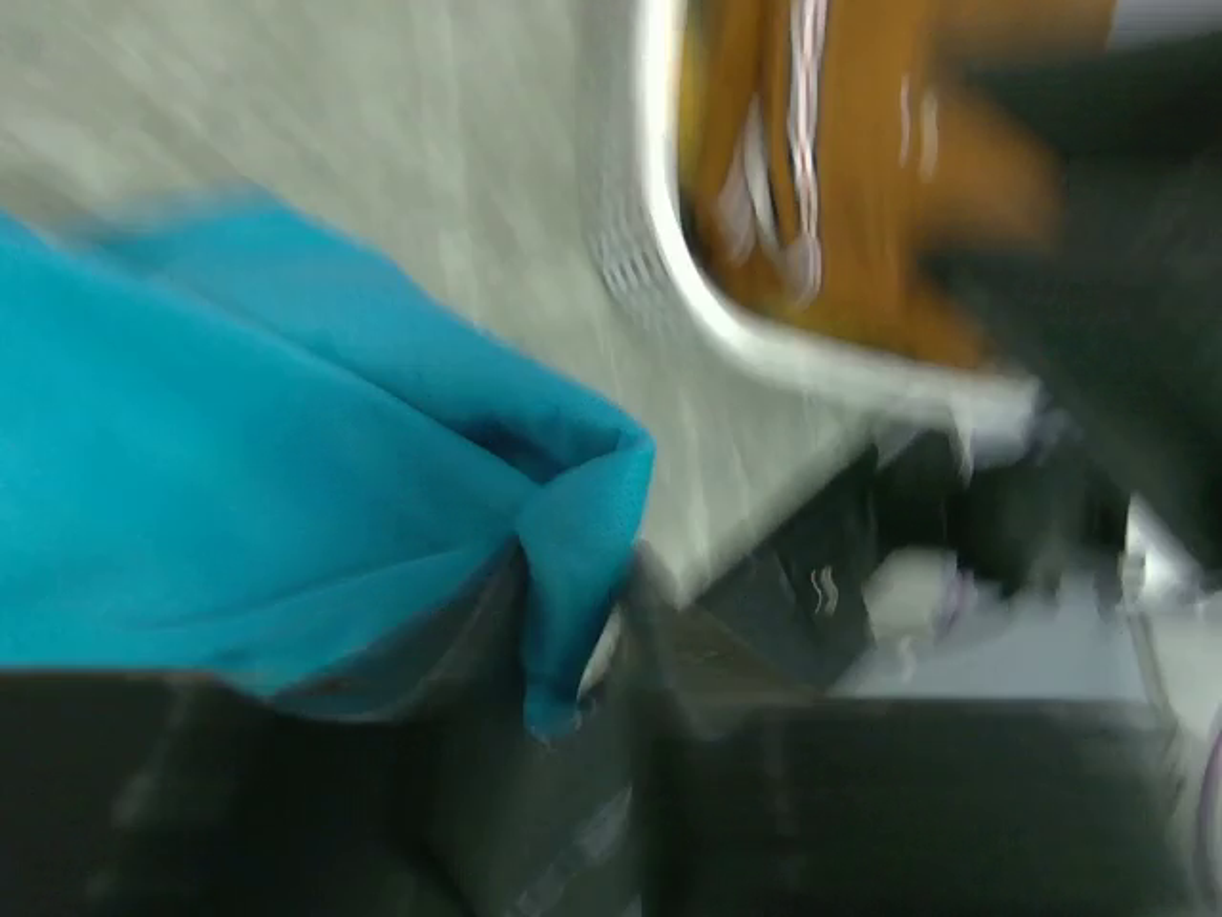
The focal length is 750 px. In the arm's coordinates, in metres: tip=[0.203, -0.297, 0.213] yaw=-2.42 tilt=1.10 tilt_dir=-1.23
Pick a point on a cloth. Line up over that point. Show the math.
Cloth: at (264, 457)
Where the gripper would land: (360, 540)
Offset right in the picture ≈ -0.031 m
Offset up in the picture ≈ 0.027 m
Picture right, in the arm's axes = (cos(yaw), sin(yaw)) = (cos(-2.42), sin(-2.42)) = (-0.751, -0.661)
Picture up, in the arm's axes = (-sin(yaw), cos(yaw)) = (0.661, -0.751)
Move = offset right · picture right + offset up · picture up = -0.031 · (-0.751, -0.661) + 0.027 · (0.661, -0.751) = (0.041, 0.000) m
Goal = tip + move = (0.203, -0.297) + (0.041, 0.000) = (0.244, -0.297) m
Distance to move = √(0.041² + 0.000²) = 0.041 m
Lined up already (within 0.02 m)? 0.041 ≥ 0.02, so no
